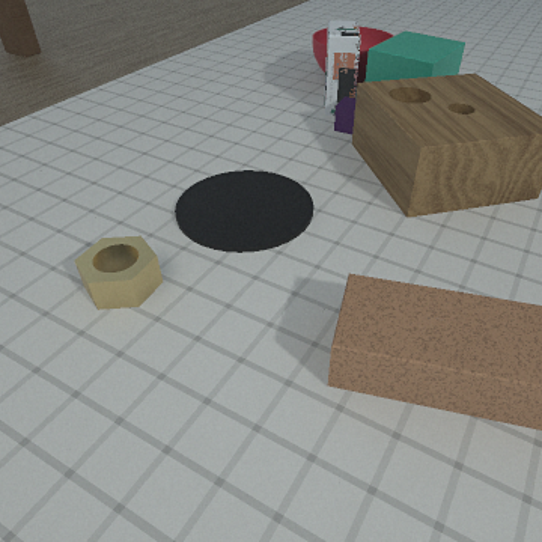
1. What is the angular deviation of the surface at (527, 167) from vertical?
around 0 degrees
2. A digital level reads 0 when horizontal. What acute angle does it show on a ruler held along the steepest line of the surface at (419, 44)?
around 0 degrees
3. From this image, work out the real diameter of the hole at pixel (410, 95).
around 3.2 centimeters
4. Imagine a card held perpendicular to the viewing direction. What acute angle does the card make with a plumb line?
around 41 degrees
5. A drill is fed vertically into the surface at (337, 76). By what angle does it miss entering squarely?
around 90 degrees
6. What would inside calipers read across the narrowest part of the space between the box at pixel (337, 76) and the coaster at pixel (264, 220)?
around 12.6 centimeters
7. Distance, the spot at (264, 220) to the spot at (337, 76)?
around 19.3 centimeters
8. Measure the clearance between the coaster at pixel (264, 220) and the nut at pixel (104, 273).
around 3.2 centimeters
